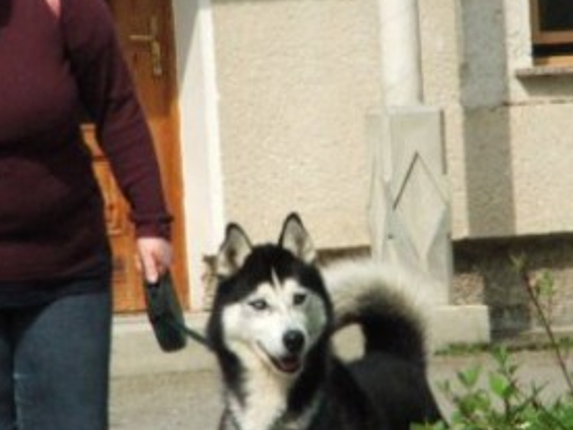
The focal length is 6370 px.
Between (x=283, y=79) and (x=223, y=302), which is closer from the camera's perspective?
(x=223, y=302)

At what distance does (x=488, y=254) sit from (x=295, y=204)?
130 centimetres

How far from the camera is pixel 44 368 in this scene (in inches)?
580

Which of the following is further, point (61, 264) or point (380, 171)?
point (380, 171)

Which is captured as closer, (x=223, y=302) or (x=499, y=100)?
(x=223, y=302)

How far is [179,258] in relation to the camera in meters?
37.5

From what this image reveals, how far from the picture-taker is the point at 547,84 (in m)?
37.6

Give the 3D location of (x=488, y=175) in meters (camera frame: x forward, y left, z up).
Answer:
(37.49, -1.19, 0.23)

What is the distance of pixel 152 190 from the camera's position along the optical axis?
48.6 feet

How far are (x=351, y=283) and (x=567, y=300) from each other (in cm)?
2184

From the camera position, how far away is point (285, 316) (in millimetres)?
14749

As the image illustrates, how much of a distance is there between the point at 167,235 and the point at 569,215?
75.1 feet

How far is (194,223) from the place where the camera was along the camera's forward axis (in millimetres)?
37562

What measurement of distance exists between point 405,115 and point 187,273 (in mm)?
2746

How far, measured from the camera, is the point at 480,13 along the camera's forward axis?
37378 mm

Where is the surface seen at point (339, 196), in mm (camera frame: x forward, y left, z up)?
(37417, -311, 110)

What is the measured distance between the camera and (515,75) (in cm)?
3750

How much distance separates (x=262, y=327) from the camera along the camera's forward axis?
1479 centimetres

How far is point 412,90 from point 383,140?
348mm

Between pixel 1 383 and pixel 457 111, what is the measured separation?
22737 millimetres

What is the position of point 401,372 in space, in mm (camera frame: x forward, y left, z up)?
(15781, -286, -391)
